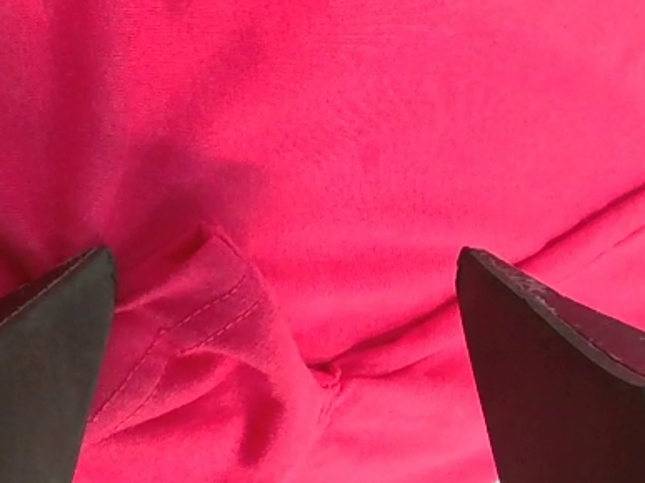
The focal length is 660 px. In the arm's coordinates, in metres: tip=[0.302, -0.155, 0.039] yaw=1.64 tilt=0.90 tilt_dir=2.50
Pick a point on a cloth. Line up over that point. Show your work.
Cloth: pixel (284, 39)
Spot straight below the gripper: (239, 243)
Gap right in the image ≈ 0.018 m
Gap up in the image ≈ 0.049 m
Image right, in the arm's axes = (cos(yaw), sin(yaw)) = (cos(1.64), sin(1.64)) = (-0.069, 0.998)
Image up, in the arm's axes = (-sin(yaw), cos(yaw)) = (-0.998, -0.069)
Move = gap right × image right + gap up × image up = 0.018 × (-0.069, 0.998) + 0.049 × (-0.998, -0.069) = (-0.050, 0.015) m
Goal = tip + move = (0.302, -0.155) + (-0.050, 0.015) = (0.252, -0.140) m
Length of the move = √((-0.050)² + 0.015²) = 0.052 m
Lined up to begin with (within 0.02 m)? 0.052 ≥ 0.02, so no
